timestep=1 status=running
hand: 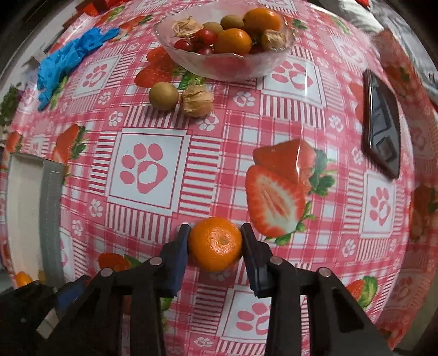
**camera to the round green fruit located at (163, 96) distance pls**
121 mm

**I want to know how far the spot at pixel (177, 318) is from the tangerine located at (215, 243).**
100 mm

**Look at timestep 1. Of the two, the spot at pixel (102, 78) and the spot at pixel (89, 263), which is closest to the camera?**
The spot at pixel (89, 263)

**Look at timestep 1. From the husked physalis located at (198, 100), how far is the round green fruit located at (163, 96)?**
32 mm

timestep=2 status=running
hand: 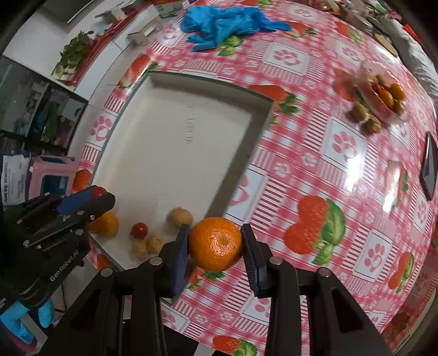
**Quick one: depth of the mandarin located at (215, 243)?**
96 mm

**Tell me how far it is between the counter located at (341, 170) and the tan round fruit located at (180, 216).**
223 mm

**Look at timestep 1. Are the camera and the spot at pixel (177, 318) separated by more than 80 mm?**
Yep

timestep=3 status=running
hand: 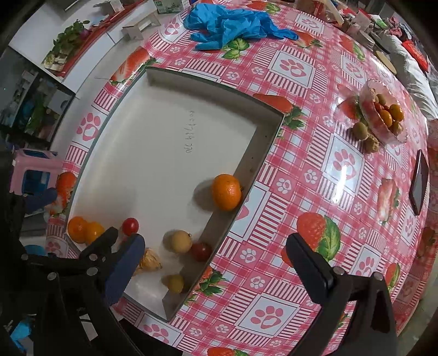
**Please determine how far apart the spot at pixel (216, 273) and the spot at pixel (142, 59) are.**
360 mm

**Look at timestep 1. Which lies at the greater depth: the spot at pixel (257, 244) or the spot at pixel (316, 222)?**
The spot at pixel (316, 222)

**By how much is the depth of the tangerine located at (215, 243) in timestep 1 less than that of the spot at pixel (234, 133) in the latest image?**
105 mm

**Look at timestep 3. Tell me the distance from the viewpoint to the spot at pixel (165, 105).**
217 mm

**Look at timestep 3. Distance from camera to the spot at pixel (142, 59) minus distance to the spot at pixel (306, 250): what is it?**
133 mm

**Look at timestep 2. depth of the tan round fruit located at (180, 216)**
195 mm

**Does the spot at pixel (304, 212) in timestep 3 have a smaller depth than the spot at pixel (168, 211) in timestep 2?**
Yep

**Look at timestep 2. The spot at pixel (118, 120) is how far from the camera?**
224 mm

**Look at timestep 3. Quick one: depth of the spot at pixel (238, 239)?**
195 mm

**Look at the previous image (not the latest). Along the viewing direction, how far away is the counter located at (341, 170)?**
181 mm

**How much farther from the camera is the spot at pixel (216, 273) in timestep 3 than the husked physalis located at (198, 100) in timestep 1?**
77 mm

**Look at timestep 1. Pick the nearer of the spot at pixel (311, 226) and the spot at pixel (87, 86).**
The spot at pixel (311, 226)

